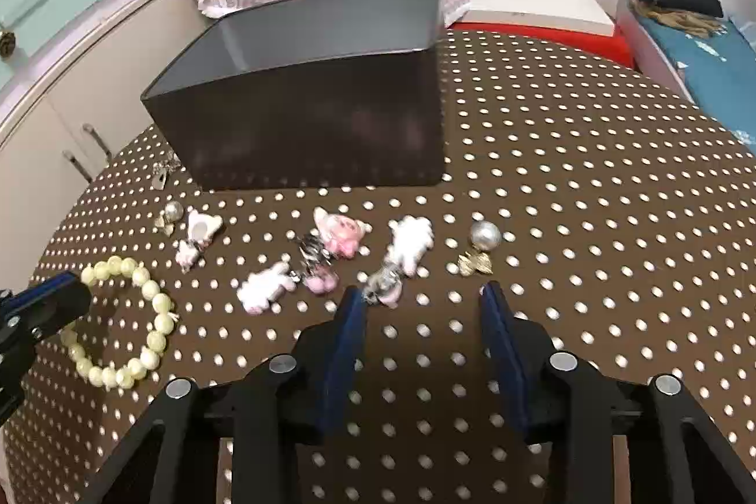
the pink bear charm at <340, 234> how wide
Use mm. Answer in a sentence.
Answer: The pink bear charm at <340, 234> is roughly 18 millimetres across.
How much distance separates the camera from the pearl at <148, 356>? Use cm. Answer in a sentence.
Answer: The distance from the camera to the pearl at <148, 356> is 11.5 centimetres.
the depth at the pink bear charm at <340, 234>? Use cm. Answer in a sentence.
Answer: The distance from the camera to the pink bear charm at <340, 234> is 13.9 centimetres.
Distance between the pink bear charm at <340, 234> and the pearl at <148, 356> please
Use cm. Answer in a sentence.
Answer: Taking depth into account, the pink bear charm at <340, 234> and the pearl at <148, 356> are 10.7 centimetres apart.
